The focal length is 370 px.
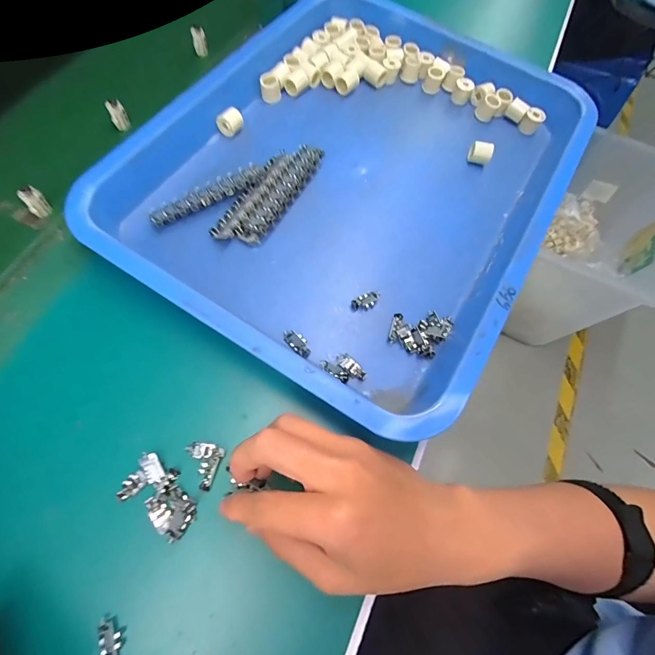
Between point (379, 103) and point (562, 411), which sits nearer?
point (379, 103)

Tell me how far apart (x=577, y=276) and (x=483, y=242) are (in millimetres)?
595

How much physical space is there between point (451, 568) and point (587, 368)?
1228 mm

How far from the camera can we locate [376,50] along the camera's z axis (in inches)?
16.56

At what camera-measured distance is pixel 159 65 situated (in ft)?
1.740

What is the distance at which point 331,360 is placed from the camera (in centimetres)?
29.0

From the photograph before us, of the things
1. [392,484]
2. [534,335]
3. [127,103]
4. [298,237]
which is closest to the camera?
[392,484]

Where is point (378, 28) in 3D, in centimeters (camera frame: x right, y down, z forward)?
(6.0, -35.1, 44.2)

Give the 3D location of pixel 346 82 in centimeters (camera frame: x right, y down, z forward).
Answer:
(1.9, -26.3, 40.2)

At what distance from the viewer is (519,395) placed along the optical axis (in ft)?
3.610

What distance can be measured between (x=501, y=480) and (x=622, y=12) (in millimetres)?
1204

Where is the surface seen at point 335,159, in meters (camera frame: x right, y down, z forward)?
(0.007, -0.164, 0.365)

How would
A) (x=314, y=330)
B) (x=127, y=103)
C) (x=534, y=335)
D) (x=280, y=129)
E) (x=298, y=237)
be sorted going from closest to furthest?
1. (x=314, y=330)
2. (x=298, y=237)
3. (x=280, y=129)
4. (x=127, y=103)
5. (x=534, y=335)

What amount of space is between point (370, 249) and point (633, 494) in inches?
11.92

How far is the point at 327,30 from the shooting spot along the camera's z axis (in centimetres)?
43.3

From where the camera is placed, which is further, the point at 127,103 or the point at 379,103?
the point at 127,103

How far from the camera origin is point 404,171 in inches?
14.79

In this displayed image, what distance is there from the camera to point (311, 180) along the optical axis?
1.149 feet

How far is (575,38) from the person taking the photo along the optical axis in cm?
106.0

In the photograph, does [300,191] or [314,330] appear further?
[300,191]

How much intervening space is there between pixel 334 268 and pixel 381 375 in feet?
0.335

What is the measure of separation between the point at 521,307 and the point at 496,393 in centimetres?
25.3

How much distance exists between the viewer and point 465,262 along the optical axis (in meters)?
0.358
